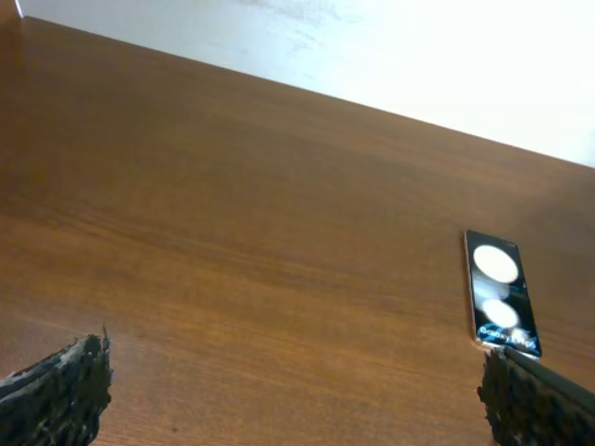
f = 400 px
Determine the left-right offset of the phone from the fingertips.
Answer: I need to move sideways to line up with the phone, and the move is 8.5in right.
